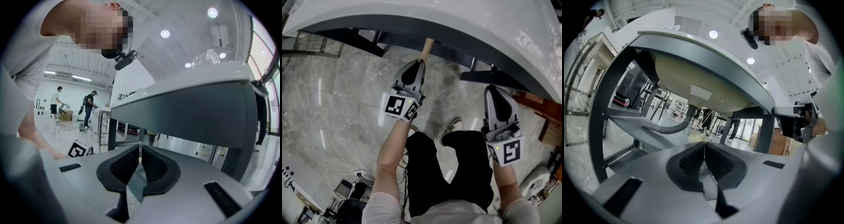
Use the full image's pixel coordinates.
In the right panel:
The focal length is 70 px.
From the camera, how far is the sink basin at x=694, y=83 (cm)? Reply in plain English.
It's roughly 22.0 cm from the lens.
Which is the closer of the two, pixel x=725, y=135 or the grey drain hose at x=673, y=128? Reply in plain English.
Should be the grey drain hose at x=673, y=128.
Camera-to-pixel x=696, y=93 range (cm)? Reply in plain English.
I'd estimate 25.9 cm.
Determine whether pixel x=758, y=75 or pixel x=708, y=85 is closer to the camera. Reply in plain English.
Looks like pixel x=708, y=85.
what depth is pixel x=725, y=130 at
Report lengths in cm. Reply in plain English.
I'd estimate 53.8 cm.
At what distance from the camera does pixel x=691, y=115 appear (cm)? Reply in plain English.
Approximately 30.0 cm.
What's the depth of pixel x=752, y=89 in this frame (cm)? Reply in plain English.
19.6 cm or so.
